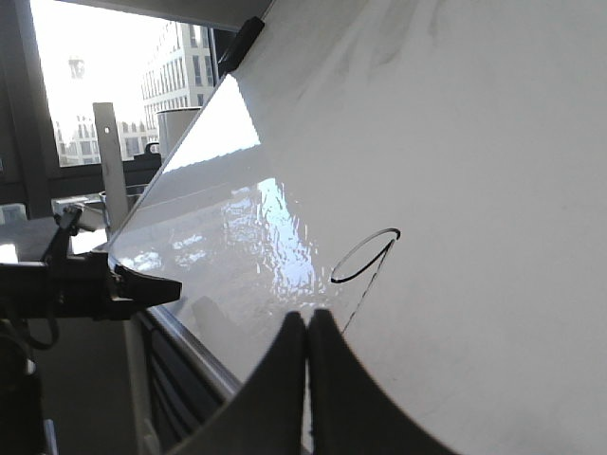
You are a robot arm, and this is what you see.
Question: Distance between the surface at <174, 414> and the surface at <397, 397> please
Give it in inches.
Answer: 16.7 in

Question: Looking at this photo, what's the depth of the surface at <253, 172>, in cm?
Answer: 63.5 cm

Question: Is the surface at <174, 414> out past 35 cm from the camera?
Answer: Yep

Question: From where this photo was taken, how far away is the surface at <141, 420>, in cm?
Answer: 114.4 cm

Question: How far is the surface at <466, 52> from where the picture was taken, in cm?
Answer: 41.2 cm

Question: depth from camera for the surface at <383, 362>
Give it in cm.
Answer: 30.8 cm

